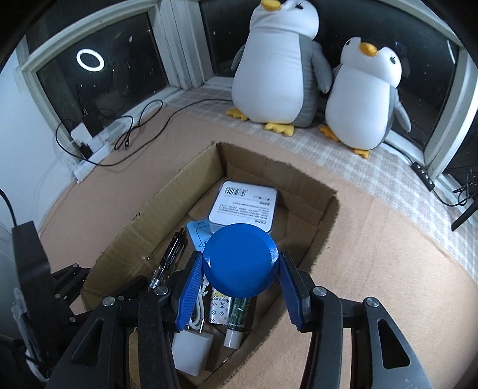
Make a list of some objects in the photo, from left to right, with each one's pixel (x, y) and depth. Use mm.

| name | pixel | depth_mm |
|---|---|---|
| black cable | [124, 139] | 385 |
| black pen | [178, 241] | 212 |
| white power adapter | [190, 349] | 129 |
| white cable | [195, 324] | 146 |
| white patterned lighter | [220, 304] | 166 |
| green tube | [237, 319] | 151 |
| cardboard box | [306, 210] | 206 |

